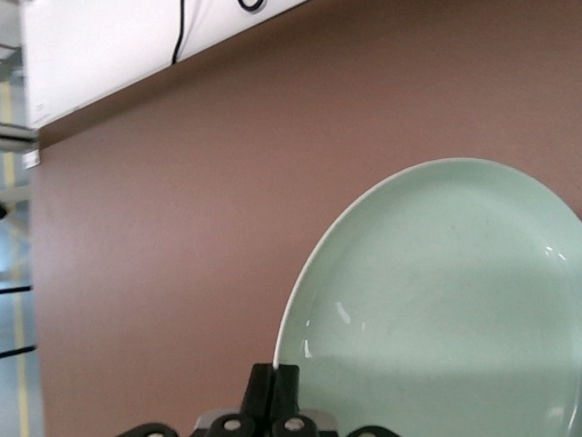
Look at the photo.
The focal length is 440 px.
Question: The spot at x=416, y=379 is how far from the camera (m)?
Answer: It's about 0.193 meters away.

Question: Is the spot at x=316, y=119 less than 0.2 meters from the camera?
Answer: no

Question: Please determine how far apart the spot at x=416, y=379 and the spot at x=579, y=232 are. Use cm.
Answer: About 10.5 centimeters, straight-line.

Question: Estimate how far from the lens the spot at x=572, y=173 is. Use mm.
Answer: It's roughly 323 millimeters from the lens.

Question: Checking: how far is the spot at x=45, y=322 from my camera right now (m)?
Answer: 0.839 meters from the camera.

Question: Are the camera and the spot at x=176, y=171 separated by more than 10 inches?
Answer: yes

